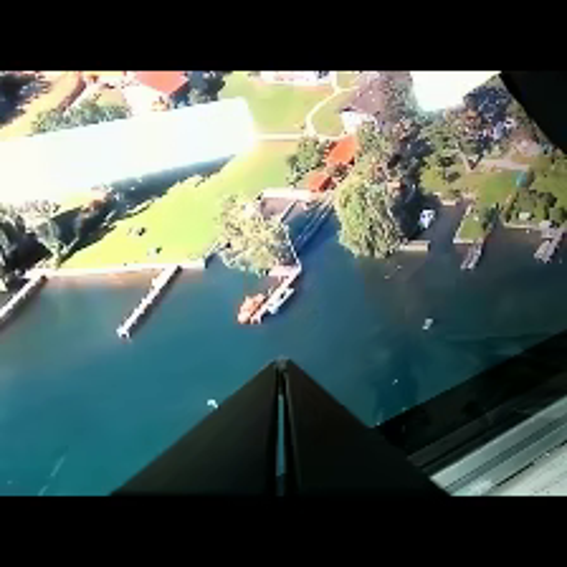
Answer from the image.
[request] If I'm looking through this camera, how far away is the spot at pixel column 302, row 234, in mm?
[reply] 498
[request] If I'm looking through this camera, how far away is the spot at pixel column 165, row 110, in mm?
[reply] 465
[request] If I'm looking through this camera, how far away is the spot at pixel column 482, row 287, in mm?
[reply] 565
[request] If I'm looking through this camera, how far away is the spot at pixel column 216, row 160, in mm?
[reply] 477
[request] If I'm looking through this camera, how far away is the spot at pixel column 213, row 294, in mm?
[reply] 461
